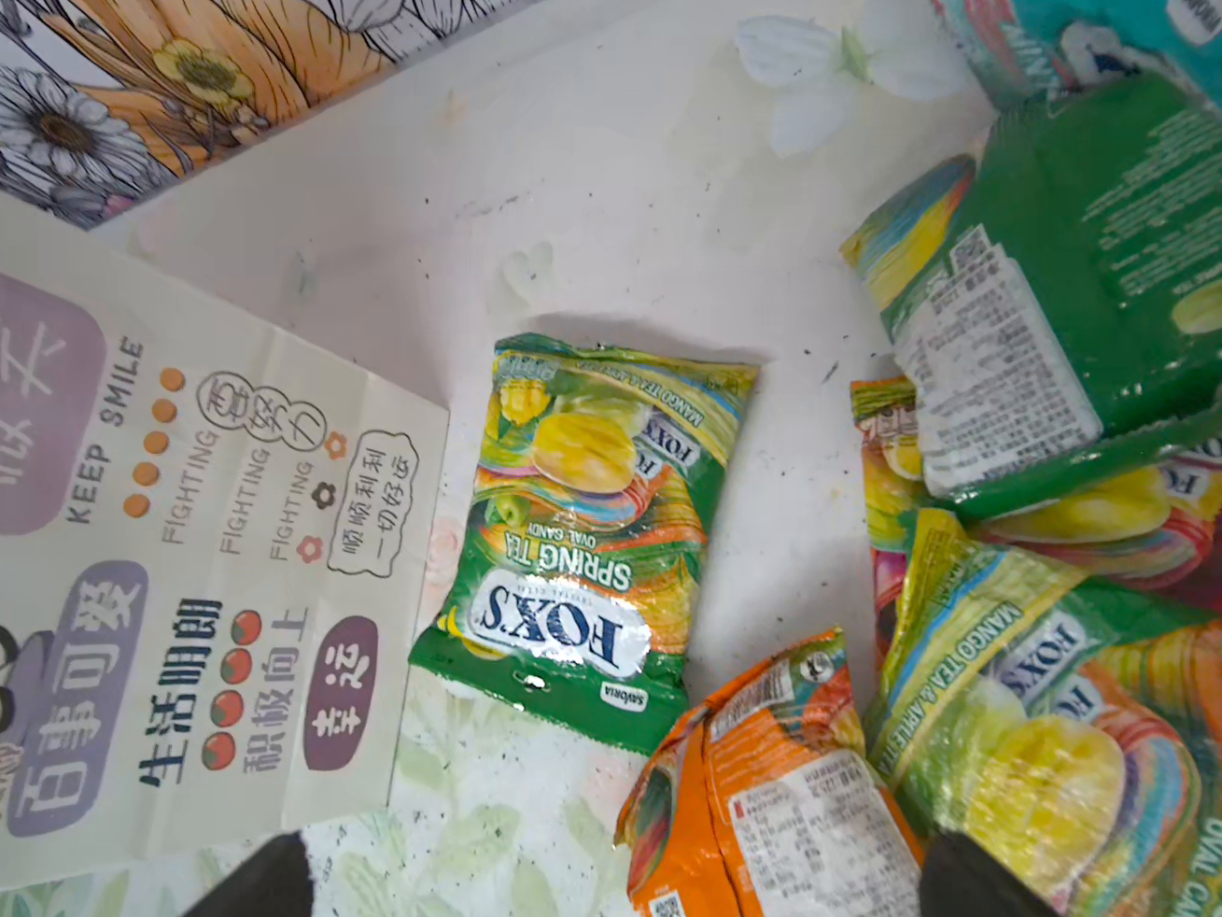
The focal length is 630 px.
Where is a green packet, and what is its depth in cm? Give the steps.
Location: (611, 428)
Edge pixels: (473, 496), (702, 561)
Apparent size = sqrt((702 - 473)^2 + (561 - 496)^2) = 238 px
Real size ≈ 11.4 cm
Depth = focal length * real size / apparent size = 630 * 11.4 / 238 = 30.2 cm
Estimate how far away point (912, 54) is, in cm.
28.1
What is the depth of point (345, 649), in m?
0.317
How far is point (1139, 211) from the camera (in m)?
0.165
